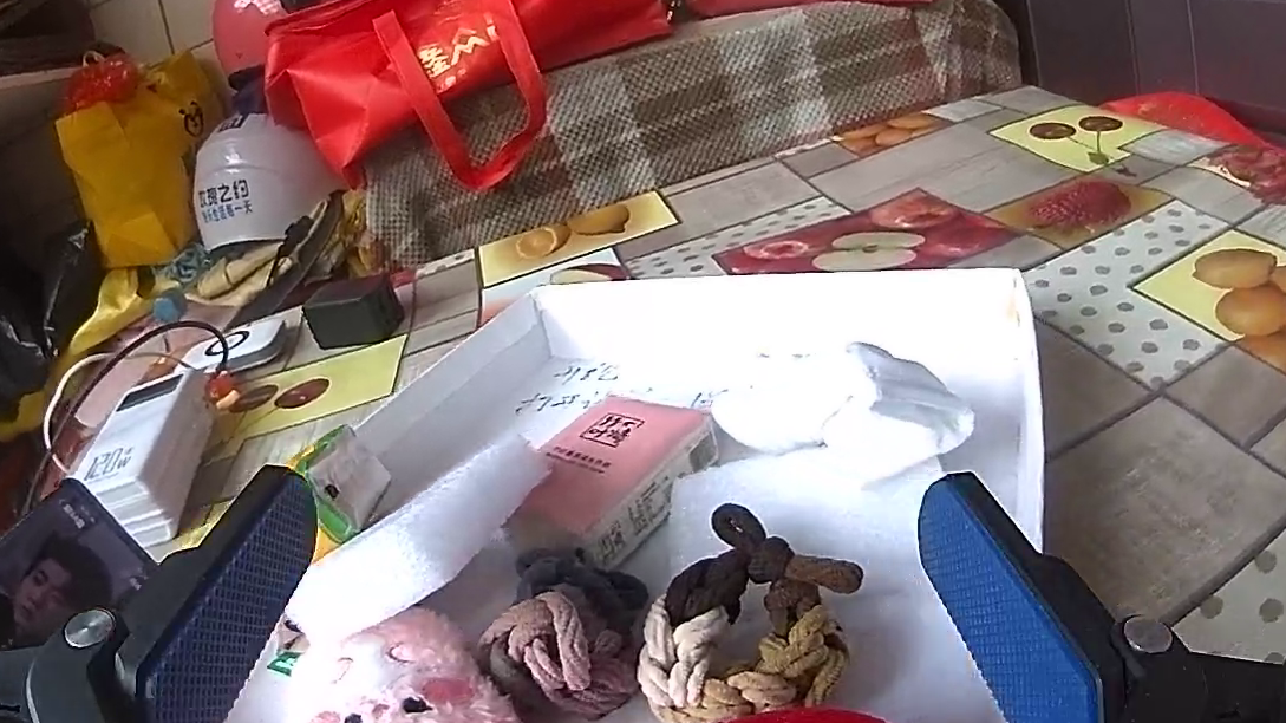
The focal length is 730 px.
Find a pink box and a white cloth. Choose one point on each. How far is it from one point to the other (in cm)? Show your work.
Pink box: at (627, 466), depth: about 24.0 cm
White cloth: at (852, 395), depth: about 20.6 cm
Offset across the image: about 7.2 cm
Depth offset = 24.0 - 20.6 = 3.4 cm
Total distance = sqrt(offset across the image^2 + depth offset^2) = sqrt(7.2^2 + 3.4^2) = 8.0 cm
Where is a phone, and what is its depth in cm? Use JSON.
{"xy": [25, 584], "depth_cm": 19.8}
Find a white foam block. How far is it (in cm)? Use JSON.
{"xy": [426, 525], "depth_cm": 16.6}
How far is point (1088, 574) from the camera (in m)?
0.169
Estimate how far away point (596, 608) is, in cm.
19.6
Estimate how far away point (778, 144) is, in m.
0.748
